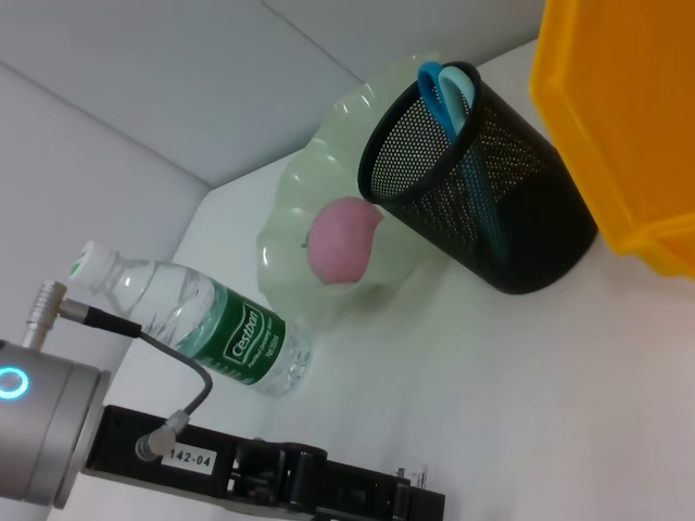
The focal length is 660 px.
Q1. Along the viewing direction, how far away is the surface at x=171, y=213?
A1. 92.9cm

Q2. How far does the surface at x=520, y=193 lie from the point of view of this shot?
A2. 32.4cm

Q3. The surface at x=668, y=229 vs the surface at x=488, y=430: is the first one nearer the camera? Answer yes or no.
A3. Yes

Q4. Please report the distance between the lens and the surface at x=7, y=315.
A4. 81.5cm

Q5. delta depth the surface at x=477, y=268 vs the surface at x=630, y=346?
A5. 6.6cm

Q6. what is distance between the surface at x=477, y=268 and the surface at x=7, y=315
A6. 67.4cm

